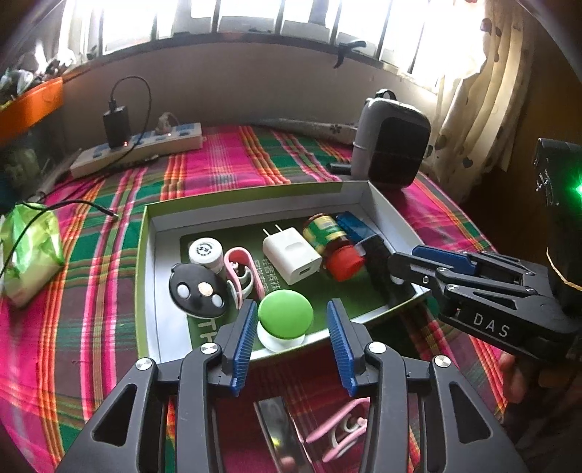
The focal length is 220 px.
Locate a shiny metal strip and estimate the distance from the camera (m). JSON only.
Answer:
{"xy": [280, 433], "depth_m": 0.099}

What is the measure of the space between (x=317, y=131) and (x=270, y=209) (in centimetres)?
27.3

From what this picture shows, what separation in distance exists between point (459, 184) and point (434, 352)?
86.0cm

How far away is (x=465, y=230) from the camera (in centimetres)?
29.1

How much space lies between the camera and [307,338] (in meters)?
0.150

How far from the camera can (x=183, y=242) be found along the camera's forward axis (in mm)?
189

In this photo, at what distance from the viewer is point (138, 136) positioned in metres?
0.297

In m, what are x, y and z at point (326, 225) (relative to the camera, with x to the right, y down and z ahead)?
(0.031, -0.019, 0.189)

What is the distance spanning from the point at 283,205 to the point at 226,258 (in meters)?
0.090

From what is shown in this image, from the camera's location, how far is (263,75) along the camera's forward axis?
1.271ft

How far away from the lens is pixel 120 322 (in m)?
0.130

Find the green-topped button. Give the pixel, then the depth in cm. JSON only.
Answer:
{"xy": [286, 315], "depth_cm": 12.7}

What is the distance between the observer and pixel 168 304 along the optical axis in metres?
0.148

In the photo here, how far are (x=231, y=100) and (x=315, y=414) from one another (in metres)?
0.543

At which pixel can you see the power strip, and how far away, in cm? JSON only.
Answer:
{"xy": [142, 153], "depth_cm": 27.9}

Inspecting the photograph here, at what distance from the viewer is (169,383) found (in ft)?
0.201

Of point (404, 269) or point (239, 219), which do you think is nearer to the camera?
point (404, 269)

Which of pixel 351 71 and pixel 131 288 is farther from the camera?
pixel 351 71

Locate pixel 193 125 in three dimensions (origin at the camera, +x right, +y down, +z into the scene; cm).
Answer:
(-17.5, -22.1, 33.7)

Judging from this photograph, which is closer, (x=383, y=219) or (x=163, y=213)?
(x=163, y=213)
